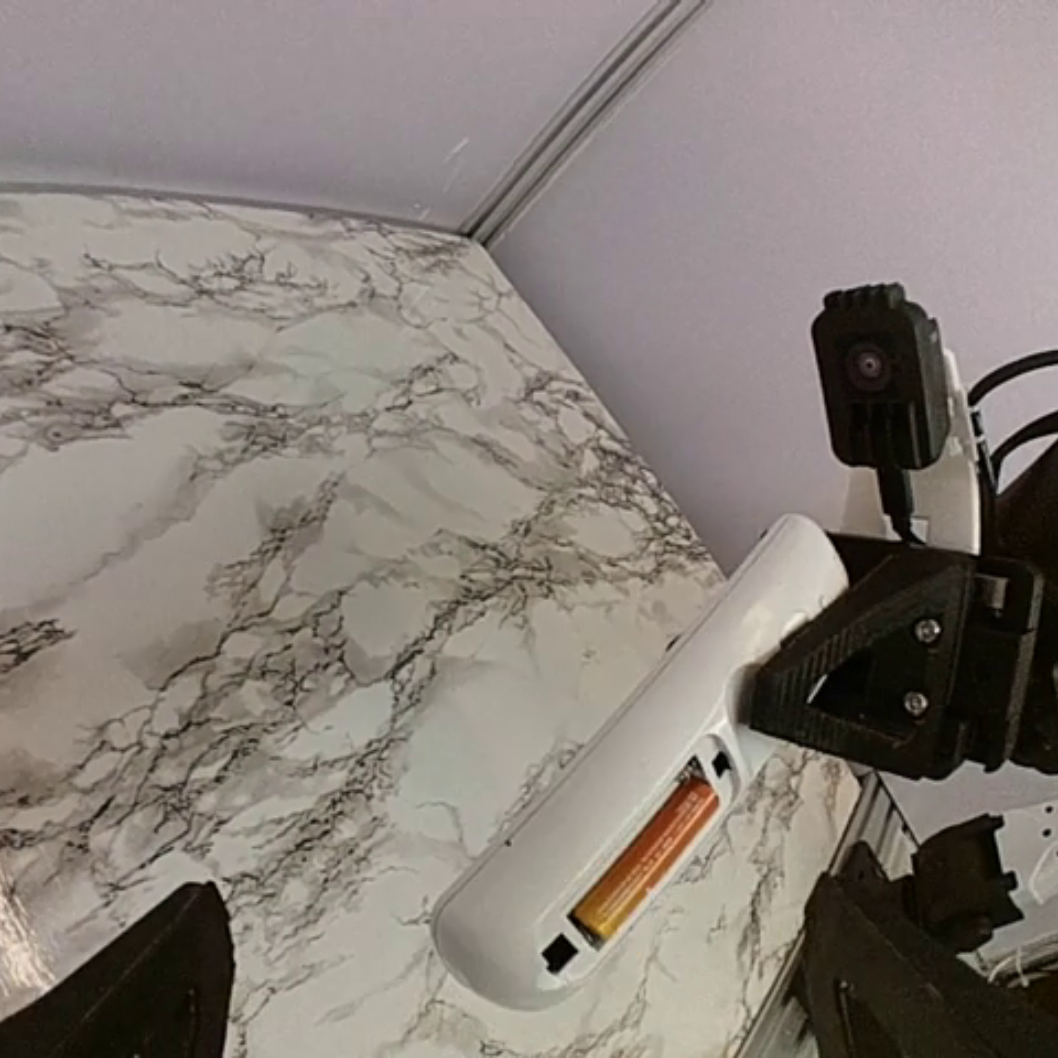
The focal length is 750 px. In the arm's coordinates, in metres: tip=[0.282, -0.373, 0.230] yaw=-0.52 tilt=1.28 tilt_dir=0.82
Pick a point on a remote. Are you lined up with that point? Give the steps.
Remote: pixel (673, 728)
Where the gripper would land if lowered straight down: (163, 1019)
Error right in the image: about 0.051 m
Error up in the image: about 0.054 m
Image right, in the arm's axes = (cos(yaw), sin(yaw)) = (cos(-0.52), sin(-0.52)) = (0.868, -0.497)
Image up, in the arm's axes = (-sin(yaw), cos(yaw)) = (0.497, 0.868)
Move = error right * image right + error up * image up = 0.051 * (0.868, -0.497) + 0.054 * (0.497, 0.868) = (0.071, 0.022) m
Goal = tip + move = (0.282, -0.373) + (0.071, 0.022) = (0.353, -0.351) m
Length of the move = sqrt(0.071^2 + 0.022^2) = 0.074 m
Lined up (within 0.02 m)? 0.074 >= 0.02, so no
